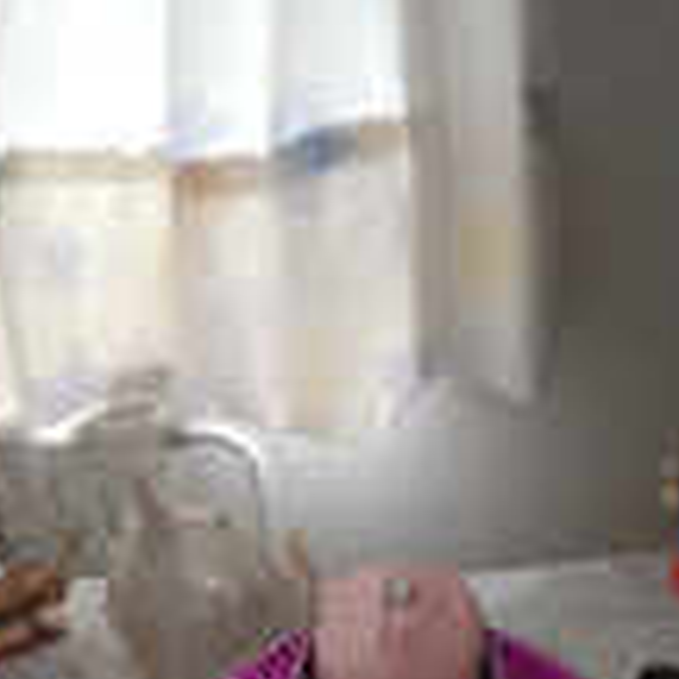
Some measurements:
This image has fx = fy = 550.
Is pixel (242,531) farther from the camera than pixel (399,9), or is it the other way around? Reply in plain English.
That would be pixel (399,9).
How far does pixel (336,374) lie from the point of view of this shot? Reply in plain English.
Approximately 55.6 cm.
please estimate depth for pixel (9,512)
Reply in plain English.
I'd estimate 39.8 cm.
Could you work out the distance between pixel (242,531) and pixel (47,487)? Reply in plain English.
They're about 41.6 cm apart.
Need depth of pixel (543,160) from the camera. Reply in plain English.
It's roughly 52.3 cm from the lens.
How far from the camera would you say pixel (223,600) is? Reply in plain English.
It's roughly 34.1 cm from the lens.
